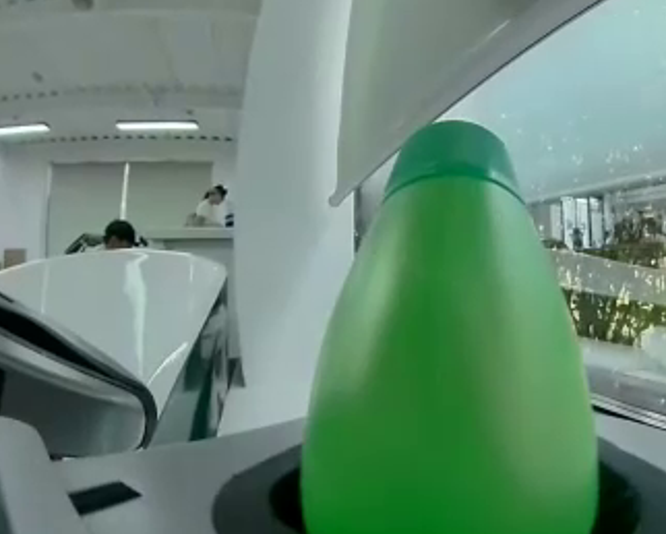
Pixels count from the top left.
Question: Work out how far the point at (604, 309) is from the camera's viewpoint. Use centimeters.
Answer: 38.8

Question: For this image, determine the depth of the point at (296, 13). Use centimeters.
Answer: 59.0

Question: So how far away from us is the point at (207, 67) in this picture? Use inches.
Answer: 143.3

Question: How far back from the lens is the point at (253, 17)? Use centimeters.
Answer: 262.4

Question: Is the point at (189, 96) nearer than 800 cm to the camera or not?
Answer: Yes.

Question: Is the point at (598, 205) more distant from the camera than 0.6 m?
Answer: No.

